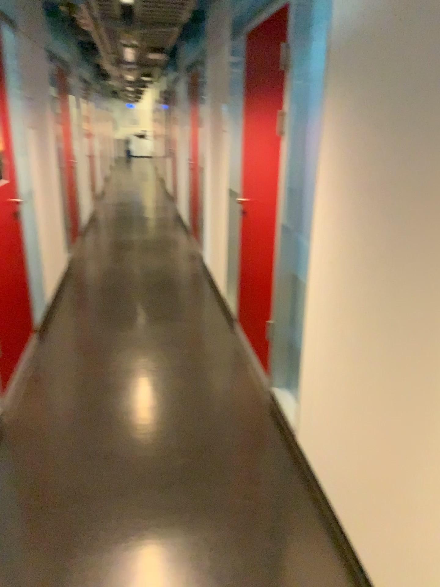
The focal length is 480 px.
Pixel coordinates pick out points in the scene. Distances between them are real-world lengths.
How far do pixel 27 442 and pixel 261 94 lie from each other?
8.01 feet

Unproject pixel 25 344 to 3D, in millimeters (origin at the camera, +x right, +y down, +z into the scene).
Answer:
(-1222, 358, 3045)

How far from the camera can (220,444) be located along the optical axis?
2.48 meters

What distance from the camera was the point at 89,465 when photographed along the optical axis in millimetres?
2311

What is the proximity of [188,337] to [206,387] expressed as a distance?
29.8 inches

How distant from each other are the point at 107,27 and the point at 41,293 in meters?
2.34

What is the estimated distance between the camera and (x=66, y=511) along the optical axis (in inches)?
80.1

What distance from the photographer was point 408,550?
144cm

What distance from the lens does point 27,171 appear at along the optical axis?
306 cm

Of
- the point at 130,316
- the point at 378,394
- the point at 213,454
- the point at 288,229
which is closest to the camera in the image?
the point at 378,394

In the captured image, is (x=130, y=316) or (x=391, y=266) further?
(x=130, y=316)

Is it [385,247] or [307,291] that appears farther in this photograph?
[307,291]

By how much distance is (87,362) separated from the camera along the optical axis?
330cm

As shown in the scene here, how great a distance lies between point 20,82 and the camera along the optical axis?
3.12 metres

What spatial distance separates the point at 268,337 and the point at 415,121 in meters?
1.79

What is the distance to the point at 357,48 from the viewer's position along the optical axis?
1.64 meters

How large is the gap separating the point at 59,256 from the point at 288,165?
10.4ft

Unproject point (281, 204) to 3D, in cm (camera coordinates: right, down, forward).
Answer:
(33, -44, 257)

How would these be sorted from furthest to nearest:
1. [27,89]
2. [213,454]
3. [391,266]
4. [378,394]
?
[27,89], [213,454], [378,394], [391,266]

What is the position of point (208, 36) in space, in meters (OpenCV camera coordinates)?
(-0.10, -2.42, 4.68)

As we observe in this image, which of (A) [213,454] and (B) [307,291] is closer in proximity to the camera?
(B) [307,291]

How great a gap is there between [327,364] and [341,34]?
128 cm

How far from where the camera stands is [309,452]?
229 centimetres
